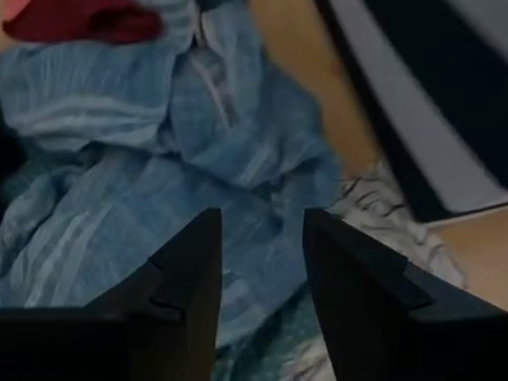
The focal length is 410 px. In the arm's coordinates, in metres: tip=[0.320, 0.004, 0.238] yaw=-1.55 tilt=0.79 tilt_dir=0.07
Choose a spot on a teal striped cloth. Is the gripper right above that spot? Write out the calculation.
Teal striped cloth: pixel (143, 166)
Going straight down, the gripper lands at: (253, 285)
Error right in the image ~ -0.066 m
Error up in the image ~ 0.073 m
Image right, in the arm's axes = (cos(yaw), sin(yaw)) = (cos(-1.55), sin(-1.55)) = (0.021, -1.000)
Image up, in the arm's axes = (-sin(yaw), cos(yaw)) = (1.000, 0.021)
Move = error right * image right + error up * image up = -0.066 * (0.021, -1.000) + 0.073 * (1.000, 0.021) = (0.072, 0.068) m
Goal = tip + move = (0.320, 0.004) + (0.072, 0.068) = (0.392, 0.072) m
Distance to move = sqrt(0.072**2 + 0.068**2) = 0.099 m
Lined up (within 0.02 m)? 0.099 >= 0.02, so no
